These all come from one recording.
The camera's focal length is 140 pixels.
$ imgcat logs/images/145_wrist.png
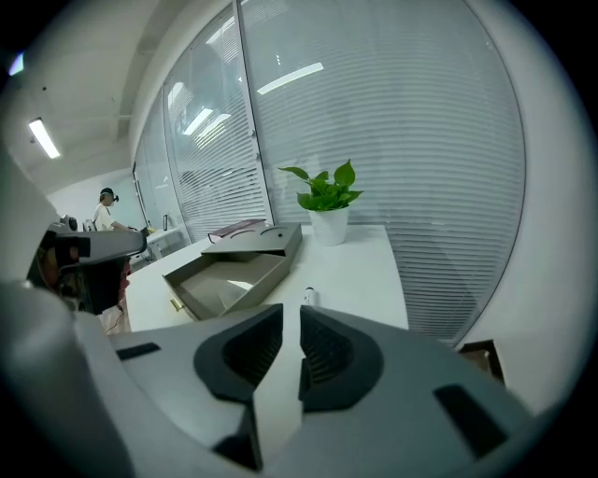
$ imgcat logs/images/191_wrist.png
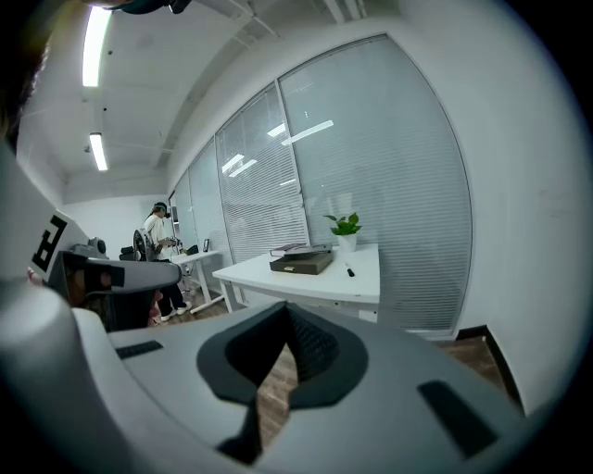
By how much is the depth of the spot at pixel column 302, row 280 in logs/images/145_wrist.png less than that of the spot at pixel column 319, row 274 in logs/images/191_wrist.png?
9.6 inches
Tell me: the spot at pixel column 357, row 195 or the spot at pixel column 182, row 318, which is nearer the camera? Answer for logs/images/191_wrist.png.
the spot at pixel column 357, row 195
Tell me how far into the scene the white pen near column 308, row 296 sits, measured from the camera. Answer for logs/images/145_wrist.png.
7.7 inches
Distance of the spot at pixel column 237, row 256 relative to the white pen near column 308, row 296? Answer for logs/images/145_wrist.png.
8.8 inches
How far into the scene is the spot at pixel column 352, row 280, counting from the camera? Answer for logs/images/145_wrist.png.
8.7 inches
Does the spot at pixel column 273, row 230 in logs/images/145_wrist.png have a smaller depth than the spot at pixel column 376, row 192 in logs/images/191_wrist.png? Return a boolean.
true
